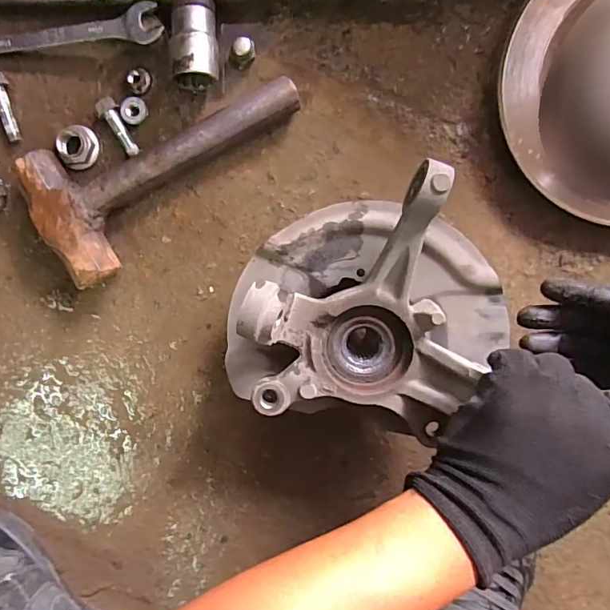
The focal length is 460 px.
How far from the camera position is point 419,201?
30.4cm

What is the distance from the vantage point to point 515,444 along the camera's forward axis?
26.2 cm

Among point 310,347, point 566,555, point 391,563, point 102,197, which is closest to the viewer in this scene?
point 391,563

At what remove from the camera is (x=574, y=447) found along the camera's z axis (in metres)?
0.26

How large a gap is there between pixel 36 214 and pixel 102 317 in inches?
4.63

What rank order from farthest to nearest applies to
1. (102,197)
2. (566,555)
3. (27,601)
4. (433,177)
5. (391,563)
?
1. (566,555)
2. (27,601)
3. (102,197)
4. (433,177)
5. (391,563)

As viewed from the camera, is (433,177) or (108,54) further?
(108,54)

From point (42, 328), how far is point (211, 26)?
334mm

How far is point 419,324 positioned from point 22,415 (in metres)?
0.41

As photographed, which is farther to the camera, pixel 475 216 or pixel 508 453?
pixel 475 216

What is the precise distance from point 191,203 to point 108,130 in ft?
0.34

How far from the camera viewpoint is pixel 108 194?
0.39m

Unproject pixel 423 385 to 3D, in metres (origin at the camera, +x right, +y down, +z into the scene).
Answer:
(0.084, 0.058, 0.346)

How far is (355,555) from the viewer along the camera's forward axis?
0.820ft

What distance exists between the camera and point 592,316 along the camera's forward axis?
1.224 feet

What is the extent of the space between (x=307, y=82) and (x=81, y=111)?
0.712 feet

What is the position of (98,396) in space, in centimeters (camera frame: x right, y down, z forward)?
(-21.5, 9.4, 45.3)

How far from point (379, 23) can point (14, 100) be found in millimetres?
348

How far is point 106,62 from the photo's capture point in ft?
1.33

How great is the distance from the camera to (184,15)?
36.9 centimetres

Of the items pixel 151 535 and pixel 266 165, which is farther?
pixel 151 535

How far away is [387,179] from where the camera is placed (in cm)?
43.6

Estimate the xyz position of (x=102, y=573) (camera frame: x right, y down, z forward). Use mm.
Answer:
(-222, 293, 487)
